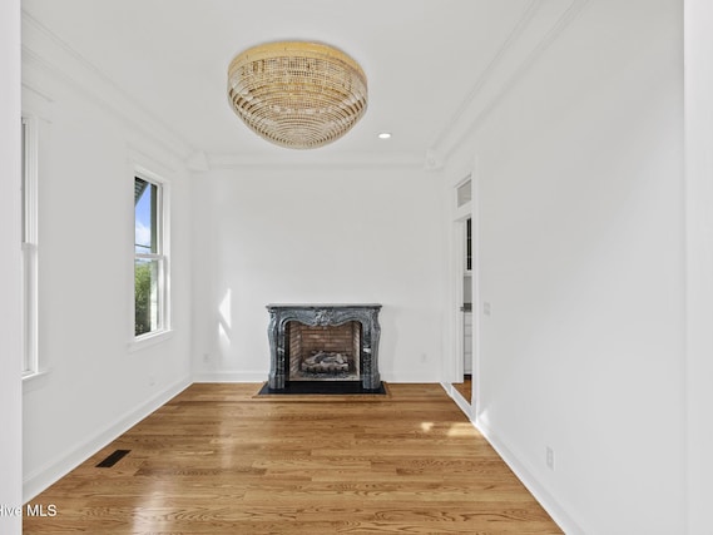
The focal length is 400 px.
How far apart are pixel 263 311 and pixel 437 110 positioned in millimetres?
2865

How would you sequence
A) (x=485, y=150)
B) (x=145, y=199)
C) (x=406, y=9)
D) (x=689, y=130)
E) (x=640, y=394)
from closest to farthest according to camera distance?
(x=689, y=130) < (x=640, y=394) < (x=406, y=9) < (x=485, y=150) < (x=145, y=199)

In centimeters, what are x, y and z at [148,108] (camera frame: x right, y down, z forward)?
(-178, -136, 332)

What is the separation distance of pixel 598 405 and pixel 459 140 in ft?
8.57

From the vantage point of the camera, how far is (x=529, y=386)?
2426 mm

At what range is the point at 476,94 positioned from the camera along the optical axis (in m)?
3.08

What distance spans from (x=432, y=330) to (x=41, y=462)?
12.1ft

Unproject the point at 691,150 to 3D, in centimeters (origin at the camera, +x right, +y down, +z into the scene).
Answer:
(59, -21, 72)

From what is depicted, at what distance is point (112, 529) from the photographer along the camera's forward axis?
6.54 feet

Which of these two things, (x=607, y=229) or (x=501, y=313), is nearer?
(x=607, y=229)

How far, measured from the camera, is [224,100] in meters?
3.18

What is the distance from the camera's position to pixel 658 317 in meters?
1.46

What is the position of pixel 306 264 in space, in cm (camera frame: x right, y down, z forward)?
(-60, -3, 467)

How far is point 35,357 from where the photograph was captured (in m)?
2.34

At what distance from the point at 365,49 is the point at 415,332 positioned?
10.3 ft

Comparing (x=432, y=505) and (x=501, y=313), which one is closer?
(x=432, y=505)

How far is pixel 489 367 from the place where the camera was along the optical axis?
3.08 m

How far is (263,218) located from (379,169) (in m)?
1.48

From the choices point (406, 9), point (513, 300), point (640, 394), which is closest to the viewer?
point (640, 394)

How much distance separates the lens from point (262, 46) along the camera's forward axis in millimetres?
2307

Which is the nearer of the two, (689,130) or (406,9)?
(689,130)

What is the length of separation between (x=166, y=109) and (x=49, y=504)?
9.62ft

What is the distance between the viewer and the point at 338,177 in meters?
4.68
